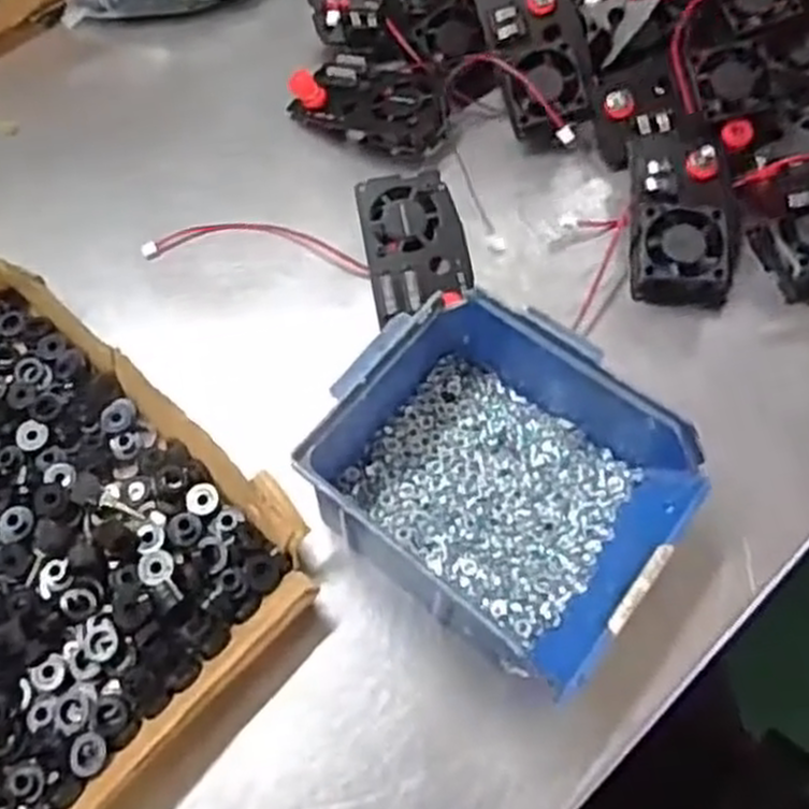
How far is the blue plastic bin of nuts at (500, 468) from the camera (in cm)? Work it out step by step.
Edges: (356, 361), (651, 586)
Real size ≈ 16.4 cm
Apparent size = √((651 - 356)² + (586 - 361)²) = 371 px
Focal length ≈ 860 px
Distance = focal length × real size / apparent size = 860 × 16.4 / 371 = 38.0 cm
